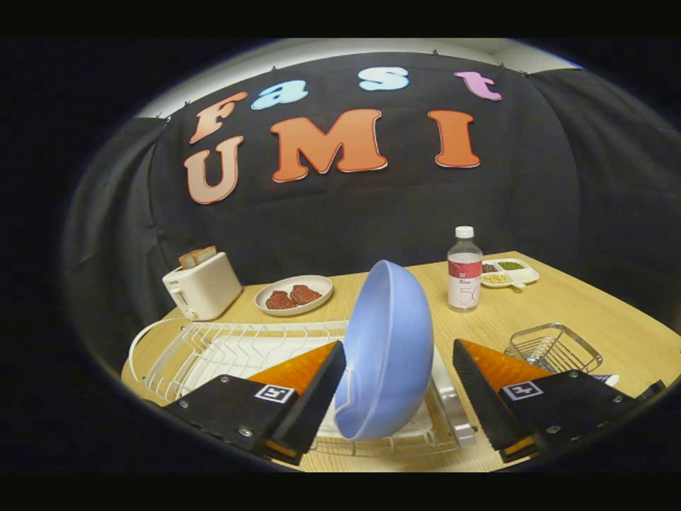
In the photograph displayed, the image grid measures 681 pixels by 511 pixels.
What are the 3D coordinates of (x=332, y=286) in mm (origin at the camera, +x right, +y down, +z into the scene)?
(-17, 65, 577)

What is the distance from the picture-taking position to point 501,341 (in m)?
0.313

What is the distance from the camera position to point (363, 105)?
1.966ft

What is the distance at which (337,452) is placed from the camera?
0.208 meters

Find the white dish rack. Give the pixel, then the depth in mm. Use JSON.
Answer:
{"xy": [215, 351], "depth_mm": 427}

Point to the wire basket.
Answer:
(554, 348)

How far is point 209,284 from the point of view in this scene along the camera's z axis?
1.821 ft

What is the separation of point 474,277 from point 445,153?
369mm

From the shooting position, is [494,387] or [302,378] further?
[302,378]

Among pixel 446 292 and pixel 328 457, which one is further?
pixel 446 292

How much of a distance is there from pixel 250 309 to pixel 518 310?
54.2 cm

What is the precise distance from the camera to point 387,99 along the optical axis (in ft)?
1.931

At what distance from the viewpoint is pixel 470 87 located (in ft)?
1.792

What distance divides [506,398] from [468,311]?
1.255 ft

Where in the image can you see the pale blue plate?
(385,348)

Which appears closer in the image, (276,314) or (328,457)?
(328,457)

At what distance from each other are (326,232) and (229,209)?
0.296m

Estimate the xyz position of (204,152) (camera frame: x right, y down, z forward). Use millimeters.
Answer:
(-427, -328, 665)

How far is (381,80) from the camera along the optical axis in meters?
0.572

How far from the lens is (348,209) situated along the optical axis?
67.7 centimetres
